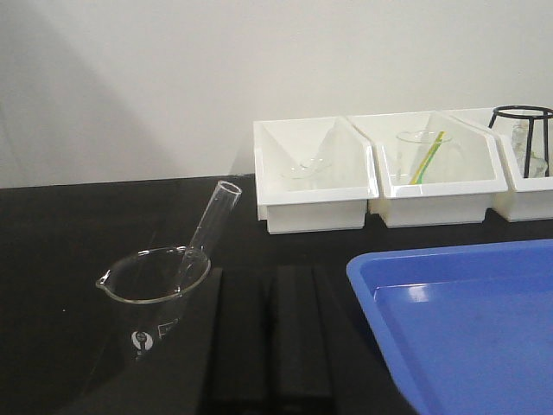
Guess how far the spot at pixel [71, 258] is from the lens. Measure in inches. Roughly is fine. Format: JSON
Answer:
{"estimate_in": 21}
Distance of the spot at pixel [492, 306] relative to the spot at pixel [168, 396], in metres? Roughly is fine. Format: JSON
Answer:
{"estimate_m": 0.42}
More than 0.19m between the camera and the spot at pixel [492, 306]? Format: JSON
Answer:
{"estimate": true}
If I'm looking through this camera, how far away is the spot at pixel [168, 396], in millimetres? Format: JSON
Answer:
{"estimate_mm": 64}
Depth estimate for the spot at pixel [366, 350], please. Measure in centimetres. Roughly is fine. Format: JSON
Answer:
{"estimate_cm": 8}
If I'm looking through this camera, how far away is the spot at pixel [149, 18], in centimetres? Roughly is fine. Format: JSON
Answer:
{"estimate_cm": 72}
